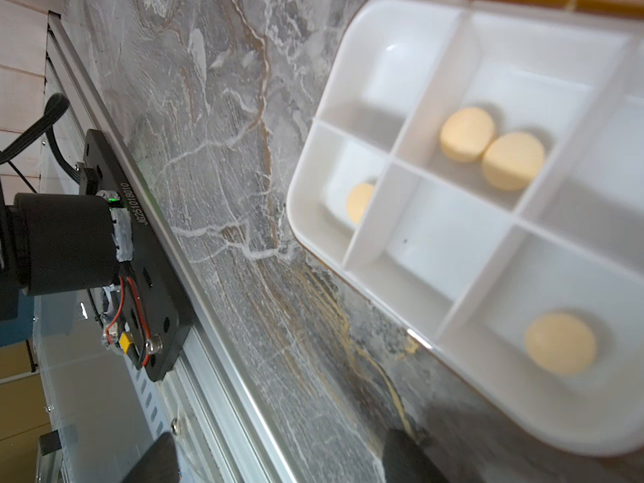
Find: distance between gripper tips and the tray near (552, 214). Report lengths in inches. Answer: 3.4 inches
